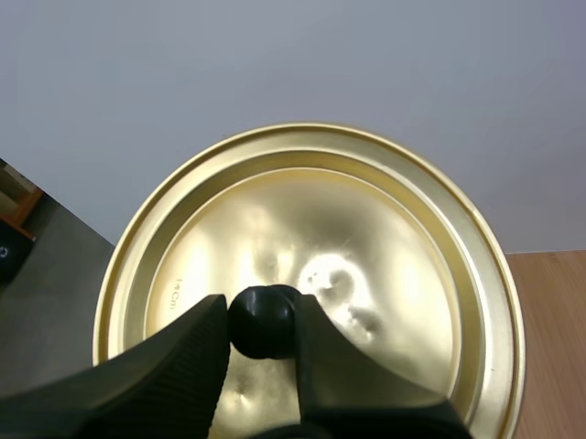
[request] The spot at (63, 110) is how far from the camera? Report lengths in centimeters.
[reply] 36.5 cm.
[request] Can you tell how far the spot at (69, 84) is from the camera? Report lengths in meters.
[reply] 0.339 m.
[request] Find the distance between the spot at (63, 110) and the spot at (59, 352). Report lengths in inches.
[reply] 60.6 in.
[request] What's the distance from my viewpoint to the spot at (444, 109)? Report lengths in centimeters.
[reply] 33.5 cm.
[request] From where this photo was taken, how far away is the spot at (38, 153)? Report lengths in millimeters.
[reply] 420 mm.
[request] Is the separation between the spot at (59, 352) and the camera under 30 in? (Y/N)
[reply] N.
